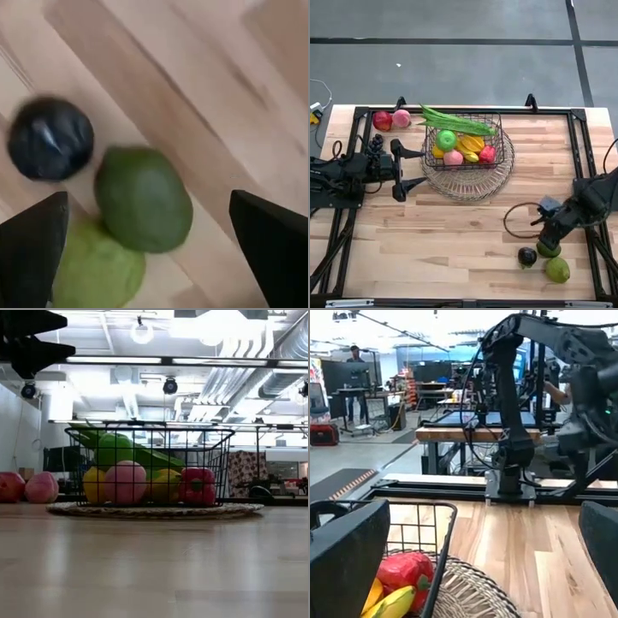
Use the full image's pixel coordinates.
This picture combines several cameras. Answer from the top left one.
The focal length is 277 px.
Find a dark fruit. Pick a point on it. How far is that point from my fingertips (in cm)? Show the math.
Where the fingertips would meet: at (154, 200), depth ≈ 10.9 cm
Dark fruit: at (50, 139), depth ≈ 18.7 cm
Forward = object depth - fingertip depth = 18.7 - 10.9 = 7.8 cm
Right of the fingertips ≈ -6.2 cm
Down from the fingertips ≈ -2.8 cm
Straight-line distance = sqrt(forward^2 + right^2 + down^2) = sqrt(7.8^2 + (-6.2)^2 + (-2.8)^2) = 10.3 cm
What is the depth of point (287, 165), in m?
0.20
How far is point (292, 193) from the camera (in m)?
0.21
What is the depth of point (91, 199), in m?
0.26
